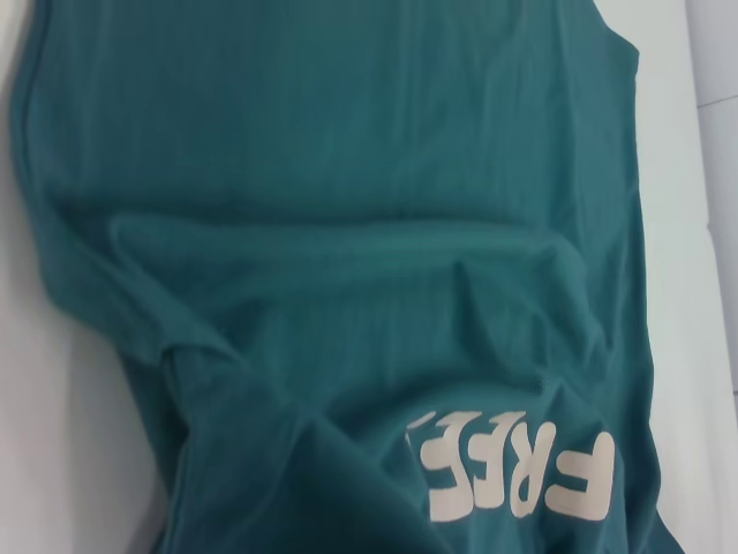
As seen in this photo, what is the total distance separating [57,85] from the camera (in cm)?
19.5

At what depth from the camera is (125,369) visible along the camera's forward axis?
20.2 cm

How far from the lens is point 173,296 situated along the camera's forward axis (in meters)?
0.21

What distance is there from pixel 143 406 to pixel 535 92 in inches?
14.52

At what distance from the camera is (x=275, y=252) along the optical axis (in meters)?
0.25

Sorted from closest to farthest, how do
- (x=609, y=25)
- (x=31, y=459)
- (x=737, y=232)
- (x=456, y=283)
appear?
(x=31, y=459), (x=456, y=283), (x=609, y=25), (x=737, y=232)

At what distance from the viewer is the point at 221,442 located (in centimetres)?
20.4

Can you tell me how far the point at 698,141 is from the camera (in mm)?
912

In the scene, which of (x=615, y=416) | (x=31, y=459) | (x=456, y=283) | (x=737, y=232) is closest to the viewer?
(x=31, y=459)

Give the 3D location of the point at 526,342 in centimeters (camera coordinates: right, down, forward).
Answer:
(9.4, 3.5, 40.1)

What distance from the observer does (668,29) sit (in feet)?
2.87

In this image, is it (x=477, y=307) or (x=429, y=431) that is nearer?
(x=429, y=431)

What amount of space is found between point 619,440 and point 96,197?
1.328 feet

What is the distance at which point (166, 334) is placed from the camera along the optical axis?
0.635 feet

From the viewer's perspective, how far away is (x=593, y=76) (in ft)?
1.91

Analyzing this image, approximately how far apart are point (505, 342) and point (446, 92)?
137 millimetres

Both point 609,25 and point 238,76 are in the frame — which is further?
point 609,25

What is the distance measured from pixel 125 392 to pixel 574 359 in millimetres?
315

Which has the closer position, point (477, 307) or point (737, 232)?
point (477, 307)

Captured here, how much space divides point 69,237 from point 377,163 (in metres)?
0.16

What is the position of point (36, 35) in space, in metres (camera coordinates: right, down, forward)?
(-0.089, -0.068, 0.195)

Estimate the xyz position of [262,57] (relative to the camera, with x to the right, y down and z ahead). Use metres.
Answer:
(-0.038, -0.085, 0.266)

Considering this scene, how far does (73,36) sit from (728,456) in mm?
776
